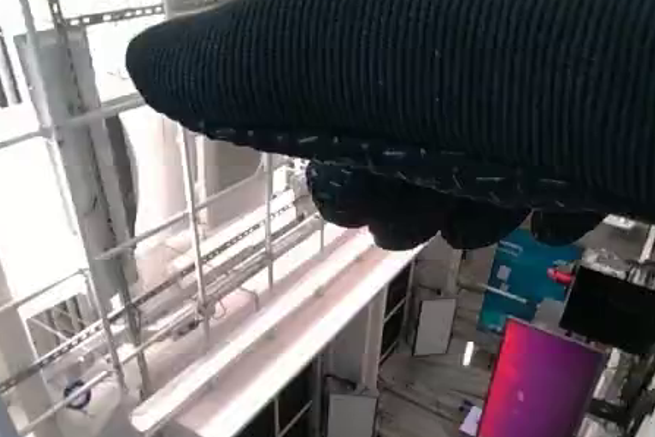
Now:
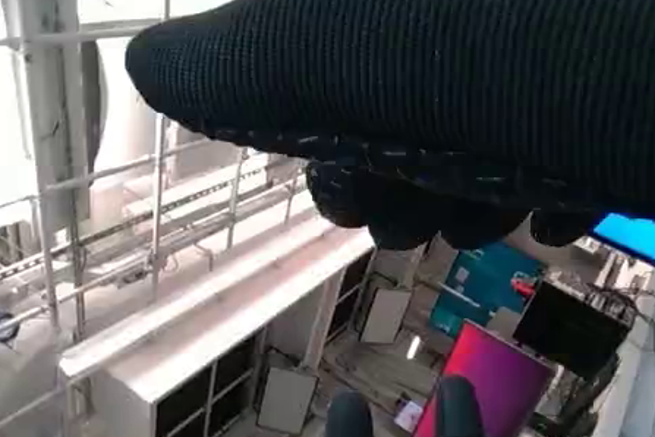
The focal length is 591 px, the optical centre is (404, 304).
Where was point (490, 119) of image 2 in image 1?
on the gripper
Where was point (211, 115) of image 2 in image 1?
on the gripper
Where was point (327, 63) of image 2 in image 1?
on the gripper
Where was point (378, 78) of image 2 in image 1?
on the gripper
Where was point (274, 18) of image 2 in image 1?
on the gripper
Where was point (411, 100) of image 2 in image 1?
on the gripper
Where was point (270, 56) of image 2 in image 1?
on the gripper
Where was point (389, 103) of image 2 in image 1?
on the gripper
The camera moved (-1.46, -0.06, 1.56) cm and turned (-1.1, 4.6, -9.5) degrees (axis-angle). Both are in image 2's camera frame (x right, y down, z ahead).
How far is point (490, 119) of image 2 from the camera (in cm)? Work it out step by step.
Same point in image 1: it moves with the camera, so can't triangulate
Estimated depth ≈ 6.5 cm
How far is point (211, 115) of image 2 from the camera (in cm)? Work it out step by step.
Same point in image 1: it moves with the camera, so can't triangulate
Estimated depth ≈ 8.0 cm
